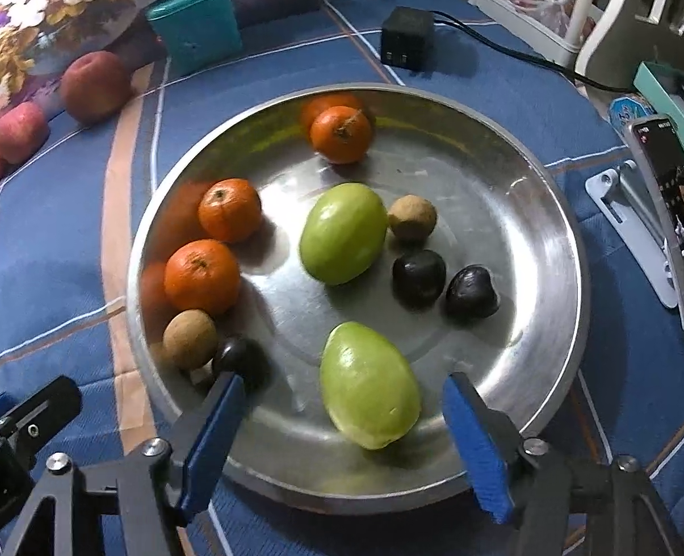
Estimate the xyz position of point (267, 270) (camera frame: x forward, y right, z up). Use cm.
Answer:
(18.7, -4.0, 0.4)

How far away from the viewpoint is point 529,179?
6.76 inches

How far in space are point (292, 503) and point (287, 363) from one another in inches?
2.78

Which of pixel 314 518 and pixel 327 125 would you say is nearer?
pixel 314 518

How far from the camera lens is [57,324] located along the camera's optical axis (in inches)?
7.03

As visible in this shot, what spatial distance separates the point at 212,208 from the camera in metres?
0.174

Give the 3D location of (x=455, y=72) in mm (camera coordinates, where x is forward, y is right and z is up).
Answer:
(256, 99, 180)

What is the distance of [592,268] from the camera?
17.6cm

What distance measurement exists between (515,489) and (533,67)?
1.196ft

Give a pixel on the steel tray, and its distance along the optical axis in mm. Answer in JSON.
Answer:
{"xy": [541, 216], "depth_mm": 167}

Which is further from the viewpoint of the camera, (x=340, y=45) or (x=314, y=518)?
(x=340, y=45)

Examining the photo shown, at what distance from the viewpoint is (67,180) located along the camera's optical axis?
0.231 m

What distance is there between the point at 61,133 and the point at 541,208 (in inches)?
17.97

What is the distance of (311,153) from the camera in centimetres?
21.6

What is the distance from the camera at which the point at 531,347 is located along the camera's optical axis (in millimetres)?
150

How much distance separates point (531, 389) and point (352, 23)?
14.73 inches

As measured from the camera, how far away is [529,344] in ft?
0.498

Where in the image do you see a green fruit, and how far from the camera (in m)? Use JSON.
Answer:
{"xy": [369, 386], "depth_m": 0.125}

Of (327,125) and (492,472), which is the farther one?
(327,125)
